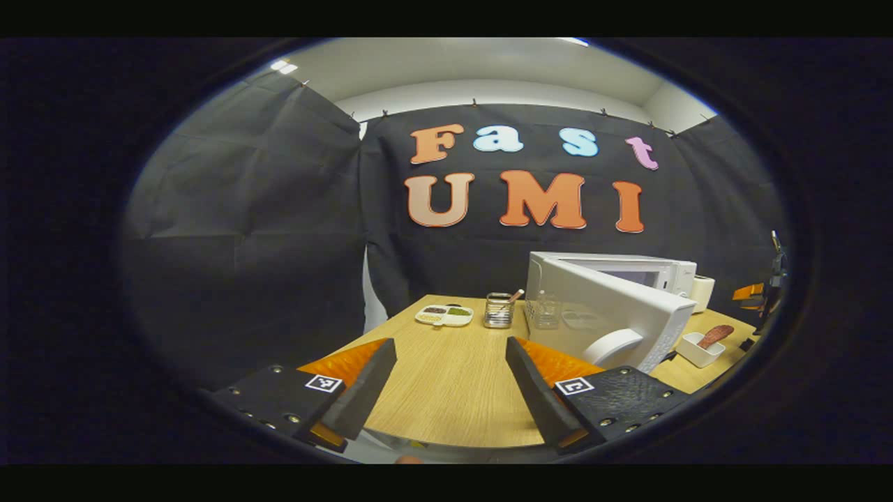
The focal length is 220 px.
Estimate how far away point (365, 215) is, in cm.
110.5
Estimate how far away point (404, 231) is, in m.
1.033
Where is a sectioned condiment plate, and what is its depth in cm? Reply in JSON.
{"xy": [438, 314], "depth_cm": 64.4}
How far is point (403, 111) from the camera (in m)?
1.095
